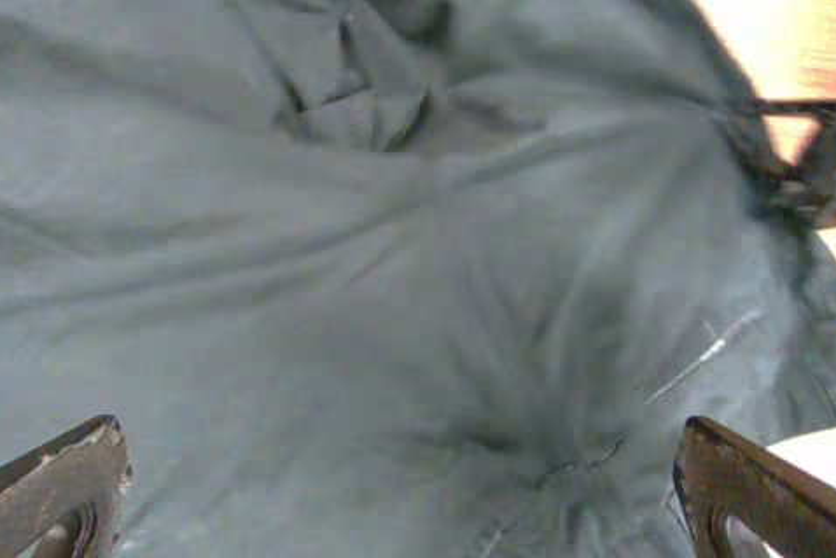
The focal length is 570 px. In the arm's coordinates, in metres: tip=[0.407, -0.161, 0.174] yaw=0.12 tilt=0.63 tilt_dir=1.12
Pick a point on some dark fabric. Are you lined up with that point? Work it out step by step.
Dark fabric: pixel (326, 217)
Spot straight below the gripper: (260, 337)
Gap right in the picture ~ 0.029 m
Gap up in the picture ~ 0.058 m
Picture right, in the arm's axes = (cos(yaw), sin(yaw)) = (cos(0.12), sin(0.12)) = (0.993, 0.120)
Picture up, in the arm's axes = (-sin(yaw), cos(yaw)) = (-0.120, 0.993)
Move = gap right * picture right + gap up * picture up = 0.029 * (0.993, 0.120) + 0.058 * (-0.120, 0.993) = (0.022, 0.061) m
Goal = tip + move = (0.407, -0.161) + (0.022, 0.061) = (0.429, -0.100) m
Length of the move = sqrt(0.022**2 + 0.061**2) = 0.065 m
Lined up (within 0.02 m)? 0.065 >= 0.02, so no
